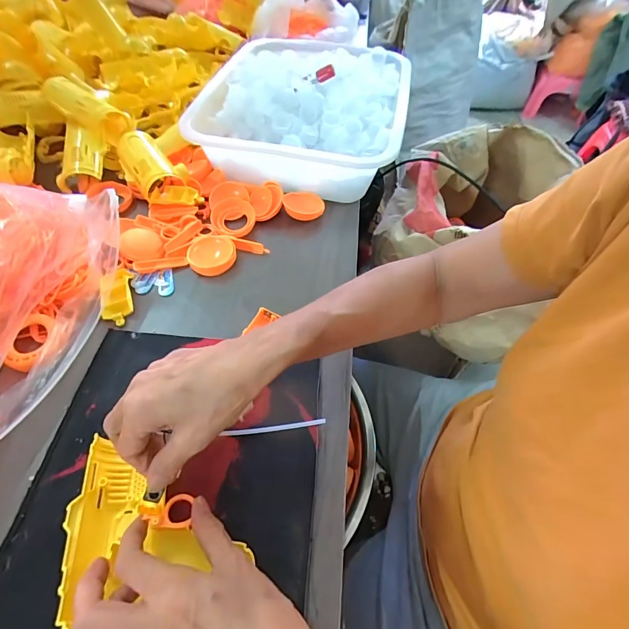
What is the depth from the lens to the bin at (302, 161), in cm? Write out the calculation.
Edges: (178, 121), (405, 120)
Actual size across the view ≈ 35.7 cm
Size in the image = √((405 − 178)² + (121 − 120)²) = 227 px
Focal length ≈ 370 px
Distance = focal length × actual size / size in the image = 370 × 35.7 / 227 = 58.2 cm
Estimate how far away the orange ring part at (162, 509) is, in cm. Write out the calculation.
Edges: (140, 504), (192, 504)
Actual size across the view ≈ 3.9 cm
Size in the image = 192 − 140 = 52 px
Distance = focal length × actual size / size in the image = 370 × 3.9 / 52 = 27.8 cm
